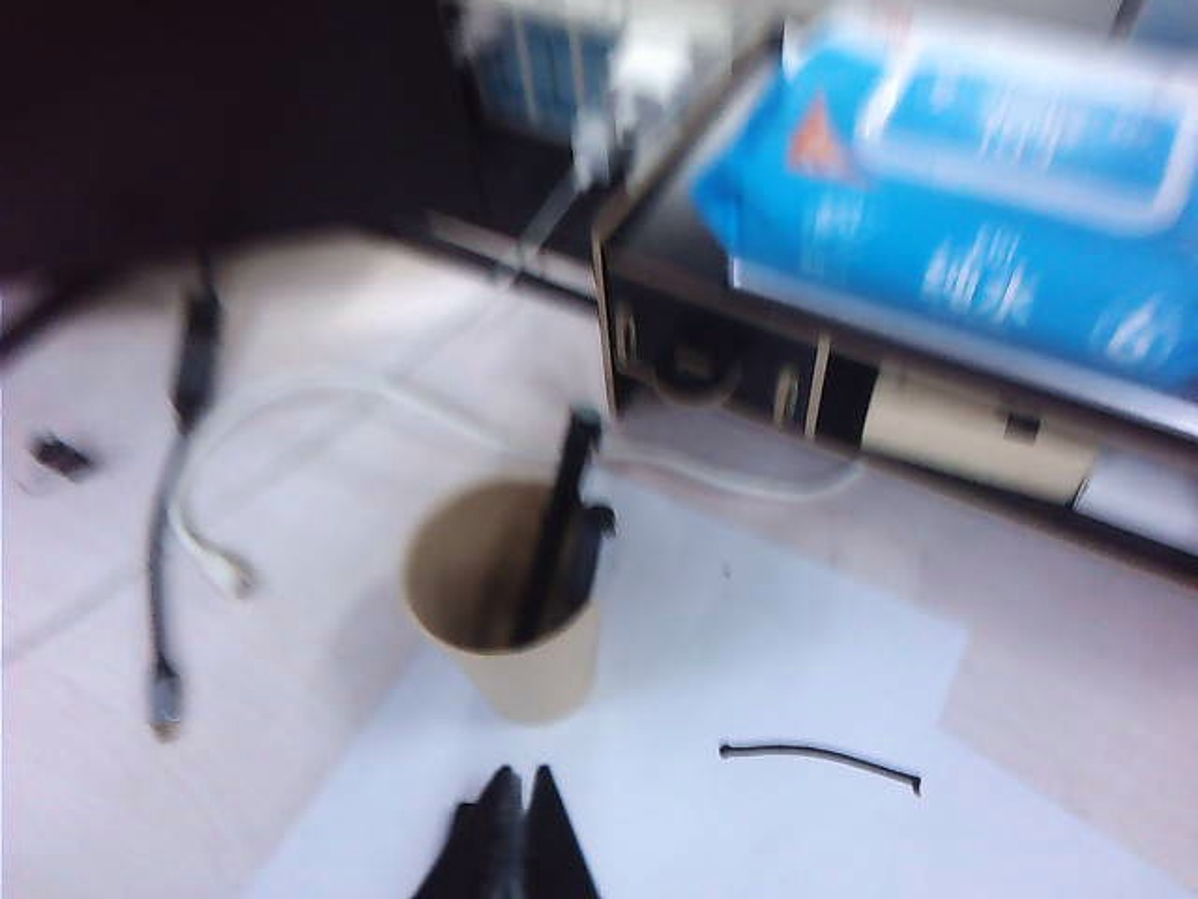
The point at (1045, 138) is 16.8 centimetres above the table.
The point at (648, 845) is 0.0 centimetres above the table.
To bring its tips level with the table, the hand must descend 26.4 centimetres.
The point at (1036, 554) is 0.0 centimetres above the table.
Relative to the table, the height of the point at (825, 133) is 16.5 centimetres.
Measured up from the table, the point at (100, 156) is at 12.0 centimetres.
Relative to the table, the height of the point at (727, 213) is 13.9 centimetres.
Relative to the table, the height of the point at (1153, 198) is 16.6 centimetres.
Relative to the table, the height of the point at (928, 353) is 11.3 centimetres.
